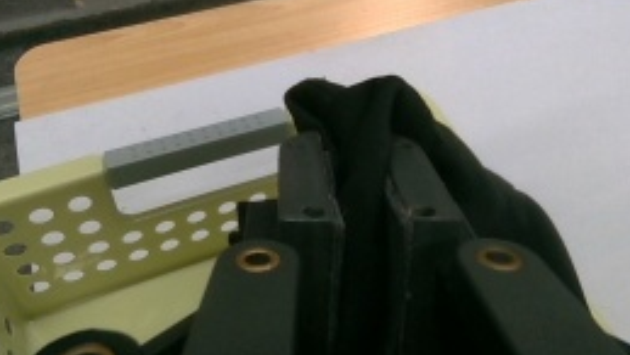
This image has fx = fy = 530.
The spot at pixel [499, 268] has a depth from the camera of 72 mm.
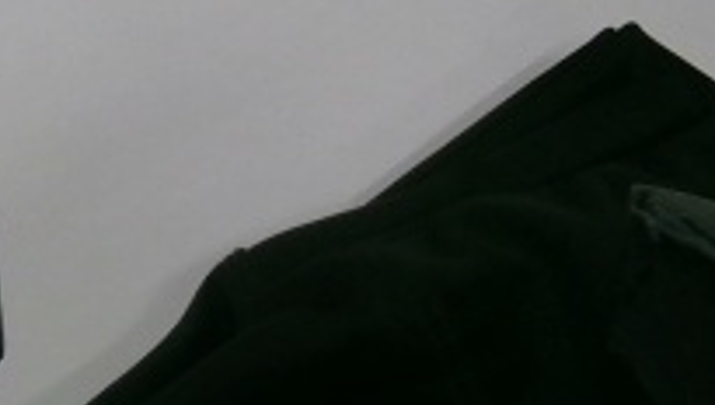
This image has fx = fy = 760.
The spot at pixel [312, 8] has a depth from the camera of 202 mm.
